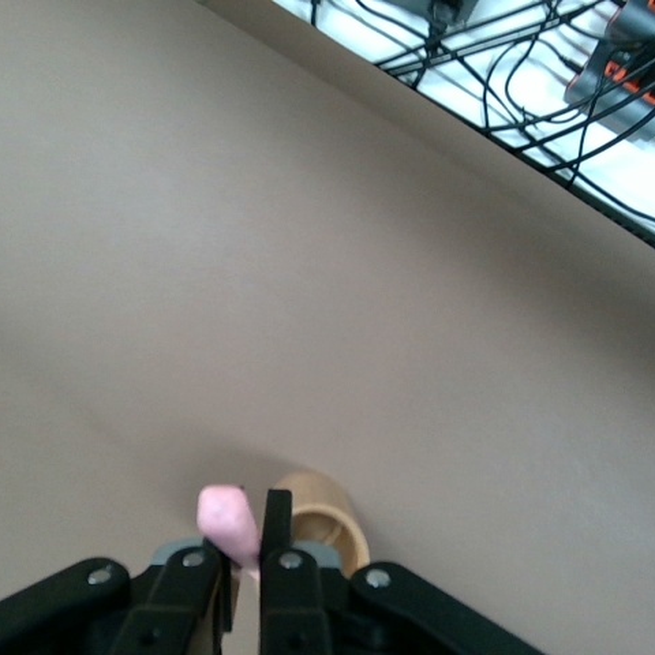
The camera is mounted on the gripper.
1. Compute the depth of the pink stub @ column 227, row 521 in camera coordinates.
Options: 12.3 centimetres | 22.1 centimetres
12.3 centimetres
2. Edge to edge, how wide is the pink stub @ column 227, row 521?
1.3 centimetres
